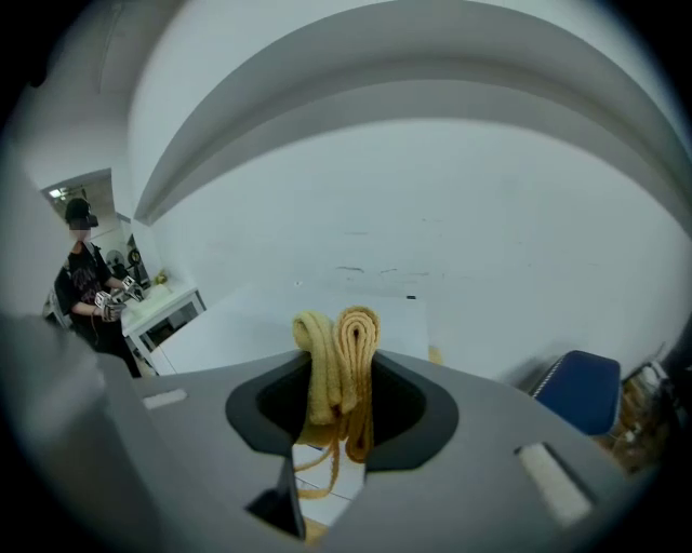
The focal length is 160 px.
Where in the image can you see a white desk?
(162, 307)

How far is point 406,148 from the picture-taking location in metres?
0.282

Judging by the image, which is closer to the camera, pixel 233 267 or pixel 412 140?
pixel 412 140

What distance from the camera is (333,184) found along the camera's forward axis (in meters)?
0.366

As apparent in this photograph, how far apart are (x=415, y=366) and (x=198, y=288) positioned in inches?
55.81

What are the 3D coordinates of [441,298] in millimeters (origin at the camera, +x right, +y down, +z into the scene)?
(243, 70, 381)

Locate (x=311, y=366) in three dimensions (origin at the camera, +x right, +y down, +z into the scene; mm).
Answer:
(-21, 57, 88)

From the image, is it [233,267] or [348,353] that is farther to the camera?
[233,267]

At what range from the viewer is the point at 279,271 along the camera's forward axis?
54.3 centimetres

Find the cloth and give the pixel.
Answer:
[341,356]

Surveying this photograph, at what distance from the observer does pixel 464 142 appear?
23.3cm

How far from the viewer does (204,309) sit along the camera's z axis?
39.80 inches

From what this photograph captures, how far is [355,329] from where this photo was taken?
90mm

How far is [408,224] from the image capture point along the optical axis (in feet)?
1.131

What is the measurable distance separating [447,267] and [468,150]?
26.0 cm

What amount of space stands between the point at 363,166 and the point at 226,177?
1.693 ft

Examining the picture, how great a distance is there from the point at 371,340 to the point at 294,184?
1.452ft

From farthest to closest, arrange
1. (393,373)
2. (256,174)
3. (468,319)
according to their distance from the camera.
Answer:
1. (256,174)
2. (468,319)
3. (393,373)

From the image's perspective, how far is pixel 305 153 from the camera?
0.356m
